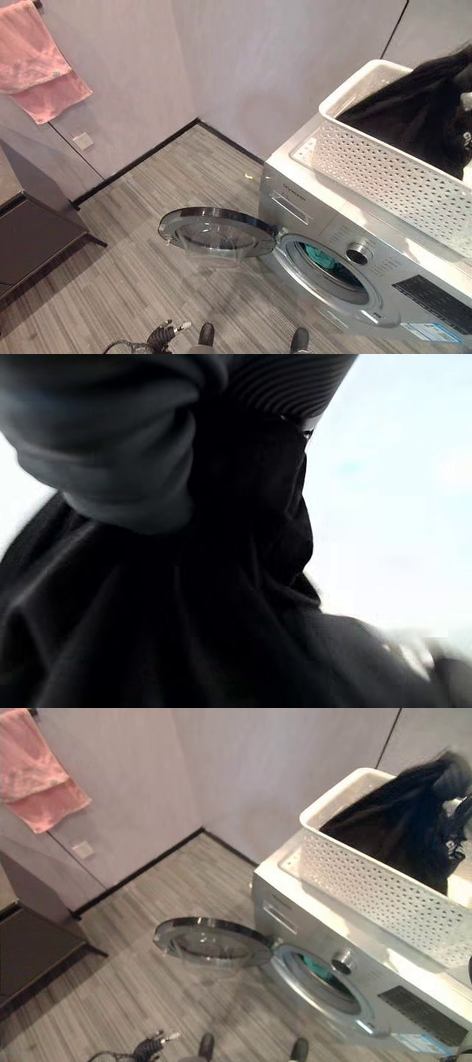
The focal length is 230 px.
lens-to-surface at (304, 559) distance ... 104 mm
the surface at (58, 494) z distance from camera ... 82 mm
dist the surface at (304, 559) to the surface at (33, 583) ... 97 mm
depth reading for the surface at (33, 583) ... 64 mm
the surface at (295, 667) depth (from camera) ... 59 mm
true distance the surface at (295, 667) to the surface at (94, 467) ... 69 mm
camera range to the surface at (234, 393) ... 72 mm
